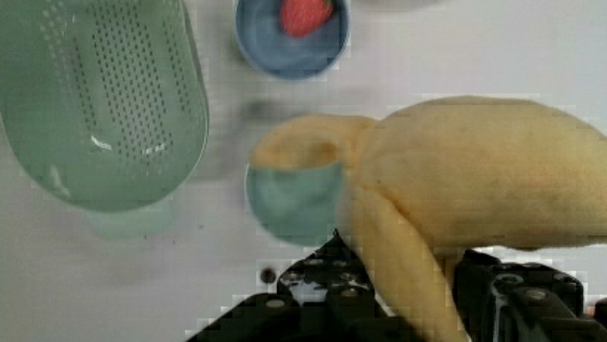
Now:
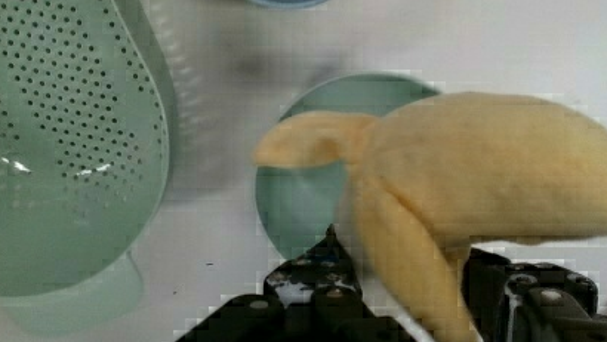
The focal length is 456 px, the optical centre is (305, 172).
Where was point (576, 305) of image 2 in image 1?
on the gripper
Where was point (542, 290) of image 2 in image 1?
on the gripper
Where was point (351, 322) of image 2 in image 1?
on the gripper
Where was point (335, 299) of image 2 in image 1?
on the gripper
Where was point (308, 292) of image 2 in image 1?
on the gripper
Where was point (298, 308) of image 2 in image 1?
on the gripper
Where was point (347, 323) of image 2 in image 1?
on the gripper
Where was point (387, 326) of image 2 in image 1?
on the gripper
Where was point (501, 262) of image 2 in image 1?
on the gripper
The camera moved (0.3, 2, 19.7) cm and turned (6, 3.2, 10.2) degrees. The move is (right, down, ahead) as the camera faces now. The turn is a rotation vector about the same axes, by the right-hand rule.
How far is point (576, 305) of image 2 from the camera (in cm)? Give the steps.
Same point in image 1: it moves with the camera, so can't triangulate
Estimated depth ≈ 10.9 cm
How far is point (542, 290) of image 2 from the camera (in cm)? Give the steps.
Same point in image 1: it moves with the camera, so can't triangulate
Estimated depth ≈ 11.7 cm
